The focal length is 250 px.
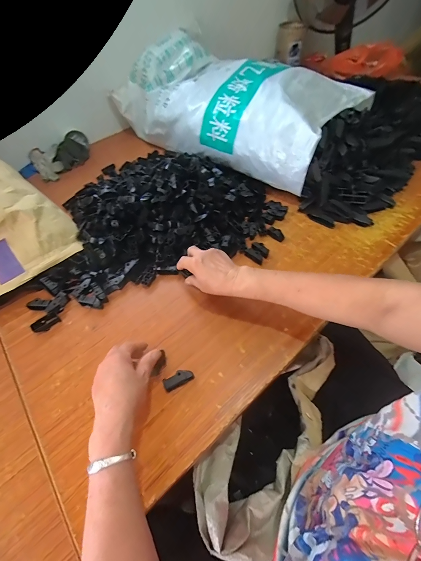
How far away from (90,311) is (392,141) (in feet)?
2.81

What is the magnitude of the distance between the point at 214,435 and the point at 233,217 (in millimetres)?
451

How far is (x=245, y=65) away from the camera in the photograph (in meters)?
0.67

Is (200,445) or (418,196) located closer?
(200,445)

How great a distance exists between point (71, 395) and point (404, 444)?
0.46 m

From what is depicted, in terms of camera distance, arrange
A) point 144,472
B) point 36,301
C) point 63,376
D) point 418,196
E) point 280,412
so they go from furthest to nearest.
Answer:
point 418,196, point 280,412, point 36,301, point 63,376, point 144,472

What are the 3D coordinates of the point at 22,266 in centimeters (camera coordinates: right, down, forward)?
(-39.7, -2.9, 52.8)

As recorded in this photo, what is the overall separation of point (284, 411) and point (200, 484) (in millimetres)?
244

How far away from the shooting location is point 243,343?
0.45 metres

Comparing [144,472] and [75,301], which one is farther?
[75,301]

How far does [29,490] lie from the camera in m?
0.35

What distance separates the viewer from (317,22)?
1197 millimetres

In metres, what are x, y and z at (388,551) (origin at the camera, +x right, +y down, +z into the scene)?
(0.140, 0.213, 0.197)

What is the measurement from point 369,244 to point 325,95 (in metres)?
0.39

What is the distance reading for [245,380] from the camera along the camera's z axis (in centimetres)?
41.8

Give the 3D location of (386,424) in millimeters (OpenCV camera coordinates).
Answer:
(198, 163, 283)

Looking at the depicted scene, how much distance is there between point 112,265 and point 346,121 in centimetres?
67.2

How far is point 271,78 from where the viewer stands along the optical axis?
59.9cm

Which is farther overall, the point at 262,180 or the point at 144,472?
the point at 262,180

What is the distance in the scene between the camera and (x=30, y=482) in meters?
0.36

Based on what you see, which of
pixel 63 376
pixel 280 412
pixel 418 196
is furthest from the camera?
pixel 418 196

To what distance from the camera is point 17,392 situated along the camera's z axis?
432mm

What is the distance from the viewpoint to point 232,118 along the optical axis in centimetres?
62.9
